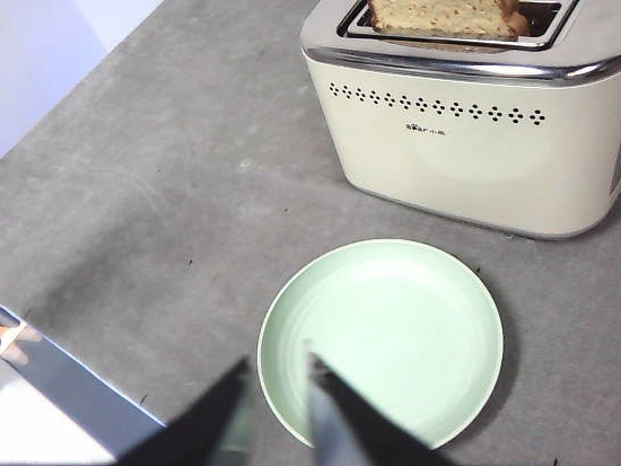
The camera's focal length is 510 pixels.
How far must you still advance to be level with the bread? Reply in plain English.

25.6 centimeters.

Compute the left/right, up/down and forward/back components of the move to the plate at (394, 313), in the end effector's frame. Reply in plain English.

Measured from the fingertips in the gripper's frame, the plate at (394, 313) lies 9.9 centimeters to the right, 12.5 centimeters down and 28.6 centimeters forward.

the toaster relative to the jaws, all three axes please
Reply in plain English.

15.5 centimeters to the right, 3.1 centimeters up and 24.9 centimeters forward to get there.

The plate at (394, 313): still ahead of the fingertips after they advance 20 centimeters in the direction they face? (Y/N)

Y

